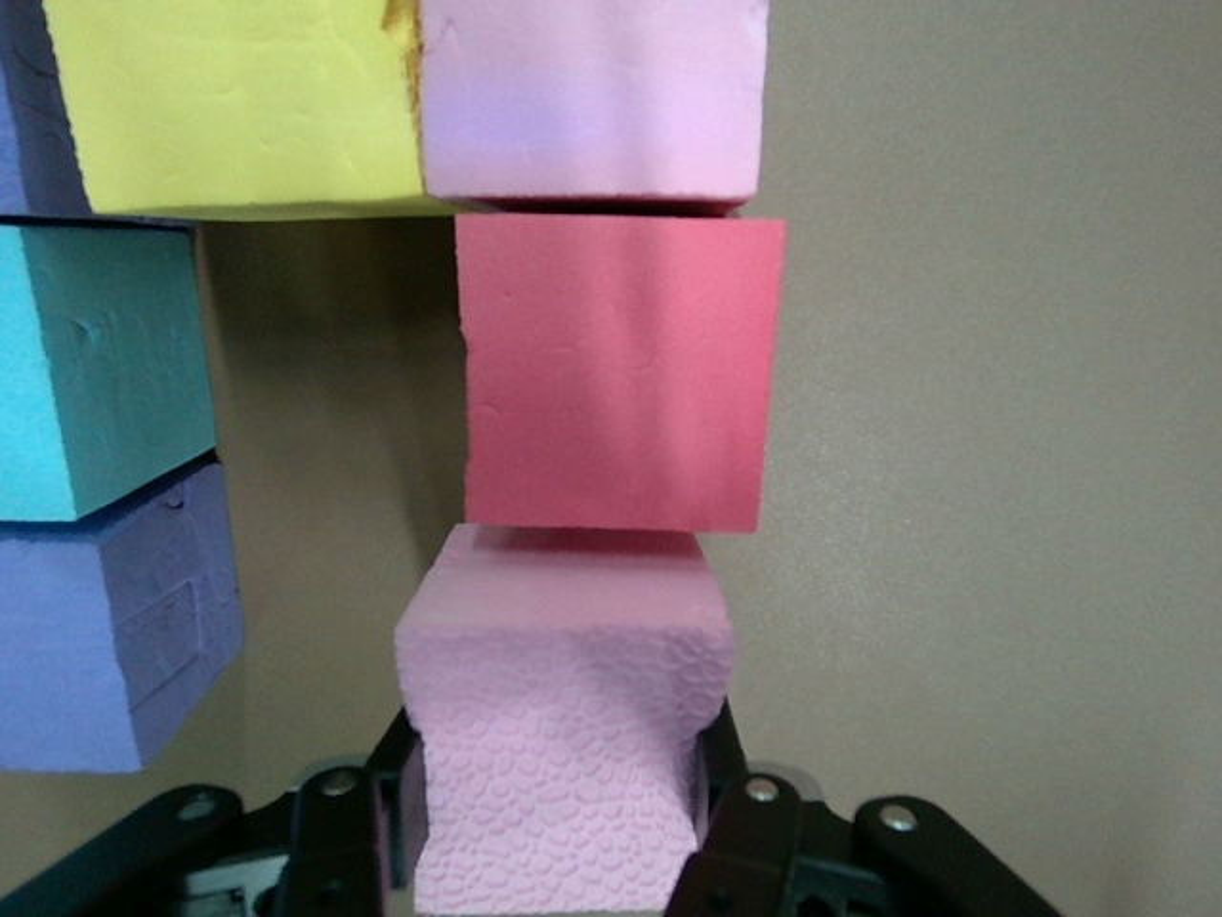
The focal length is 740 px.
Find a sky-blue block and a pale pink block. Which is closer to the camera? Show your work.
Sky-blue block: pixel (104, 371), depth: about 15.8 cm
Pale pink block: pixel (566, 654), depth: about 12.9 cm
Comparison: 12.9 < 15.8
Answer: pale pink block
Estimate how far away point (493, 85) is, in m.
0.125
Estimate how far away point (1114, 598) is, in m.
0.206
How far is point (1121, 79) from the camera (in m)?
0.170
